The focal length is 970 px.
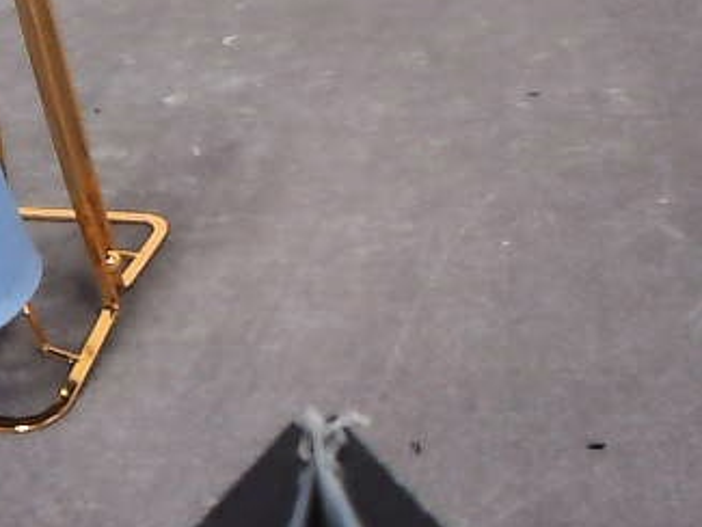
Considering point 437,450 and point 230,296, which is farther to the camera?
point 230,296

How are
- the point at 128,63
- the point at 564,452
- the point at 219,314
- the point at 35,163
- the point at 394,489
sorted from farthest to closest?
the point at 128,63, the point at 35,163, the point at 219,314, the point at 564,452, the point at 394,489

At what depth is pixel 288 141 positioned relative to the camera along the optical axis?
459 millimetres

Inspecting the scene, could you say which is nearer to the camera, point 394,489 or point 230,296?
point 394,489

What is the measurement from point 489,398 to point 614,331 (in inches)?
2.14

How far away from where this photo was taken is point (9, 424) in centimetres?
30.7

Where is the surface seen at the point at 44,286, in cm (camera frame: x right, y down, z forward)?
(-11.8, 0.9, 37.1)

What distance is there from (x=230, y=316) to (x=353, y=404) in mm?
66

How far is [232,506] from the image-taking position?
0.333 ft

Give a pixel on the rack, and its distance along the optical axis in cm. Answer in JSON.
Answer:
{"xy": [27, 24], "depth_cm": 29.1}

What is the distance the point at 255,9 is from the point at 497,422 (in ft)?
1.268

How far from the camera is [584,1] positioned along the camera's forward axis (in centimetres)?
58.3

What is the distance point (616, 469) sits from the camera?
0.280m

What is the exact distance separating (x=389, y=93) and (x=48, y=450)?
0.269 m

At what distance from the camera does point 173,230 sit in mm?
400

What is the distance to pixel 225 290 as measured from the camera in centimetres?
36.3

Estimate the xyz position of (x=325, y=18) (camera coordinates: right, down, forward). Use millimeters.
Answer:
(-16, -149, 589)

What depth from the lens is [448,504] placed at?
0.273 m
